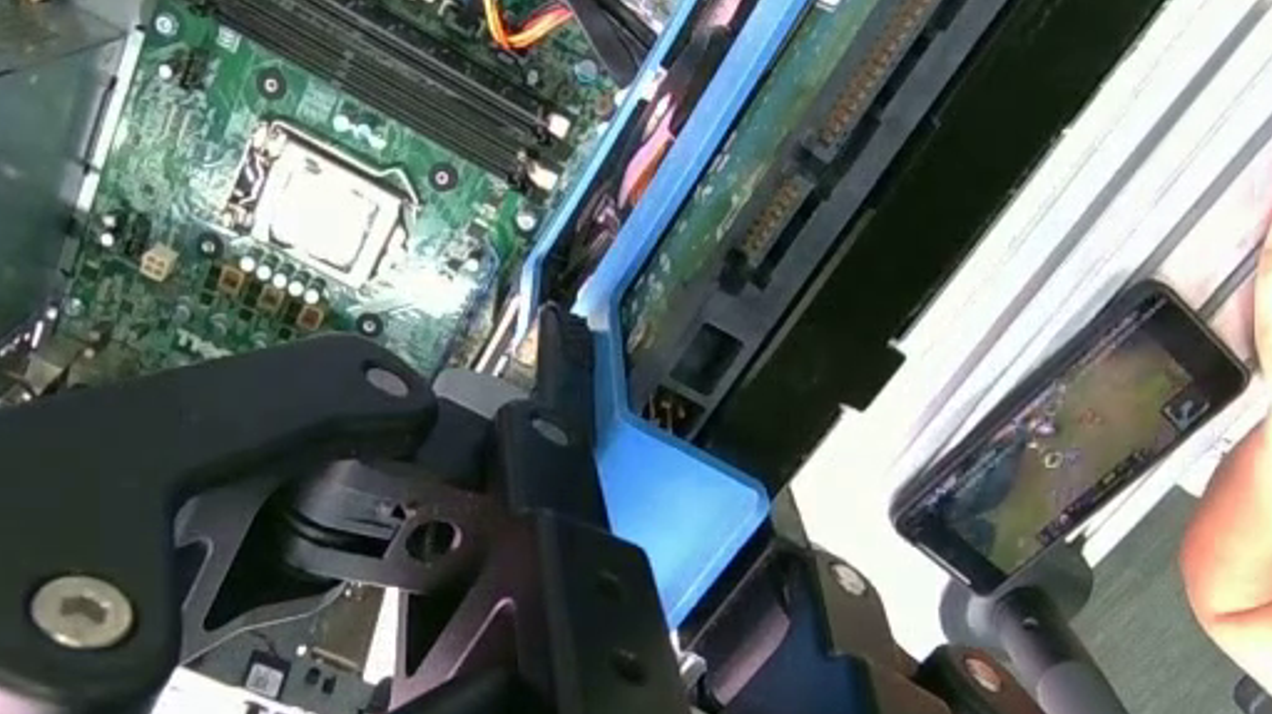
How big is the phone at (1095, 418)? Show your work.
Actual span ≈ 16.2 cm
Opposite edges: (936, 561), (1200, 326)
Span in the image = √((1200 − 936)² + (561 − 326)²) = 353 px
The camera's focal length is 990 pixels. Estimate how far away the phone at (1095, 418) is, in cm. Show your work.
Distance from the camera = focal length × actual span ÷ span in the image = 990 × 16.2 ÷ 353 = 45.4 cm
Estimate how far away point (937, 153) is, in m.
0.110
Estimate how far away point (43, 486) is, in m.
0.073
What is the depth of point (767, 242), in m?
0.121
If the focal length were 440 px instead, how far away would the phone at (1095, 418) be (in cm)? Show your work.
Distance from the camera = focal length × actual span ÷ span in the image = 440 × 16.2 ÷ 353 = 20.2 cm
